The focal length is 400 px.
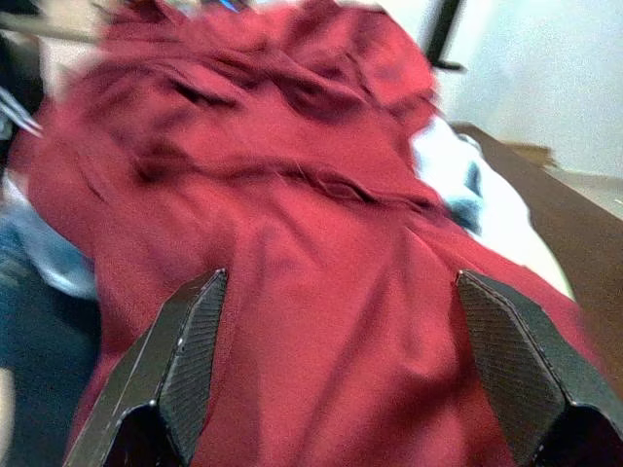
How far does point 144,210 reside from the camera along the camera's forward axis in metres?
0.127

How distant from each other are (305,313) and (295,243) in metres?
0.025

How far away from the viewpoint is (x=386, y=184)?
15.5 cm

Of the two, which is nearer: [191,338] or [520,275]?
[191,338]

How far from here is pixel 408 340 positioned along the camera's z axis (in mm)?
107

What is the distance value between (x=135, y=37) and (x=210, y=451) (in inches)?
8.55

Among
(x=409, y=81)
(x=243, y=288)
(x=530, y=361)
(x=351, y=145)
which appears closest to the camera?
(x=530, y=361)

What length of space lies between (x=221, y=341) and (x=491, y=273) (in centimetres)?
8.9

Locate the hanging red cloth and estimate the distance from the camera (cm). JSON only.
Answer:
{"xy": [293, 244], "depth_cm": 12.4}

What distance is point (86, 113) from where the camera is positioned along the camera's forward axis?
175 millimetres

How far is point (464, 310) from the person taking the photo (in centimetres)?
11.0

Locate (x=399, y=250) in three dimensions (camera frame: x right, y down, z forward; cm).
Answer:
(2.9, 0.7, 13.0)

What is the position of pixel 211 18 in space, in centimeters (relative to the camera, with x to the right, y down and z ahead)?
(-5.9, -12.5, 23.6)

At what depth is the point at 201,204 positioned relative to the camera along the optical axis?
0.417 ft

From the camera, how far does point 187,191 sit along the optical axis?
133 millimetres

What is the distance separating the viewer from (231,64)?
0.206 meters

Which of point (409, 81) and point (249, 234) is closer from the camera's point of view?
point (249, 234)
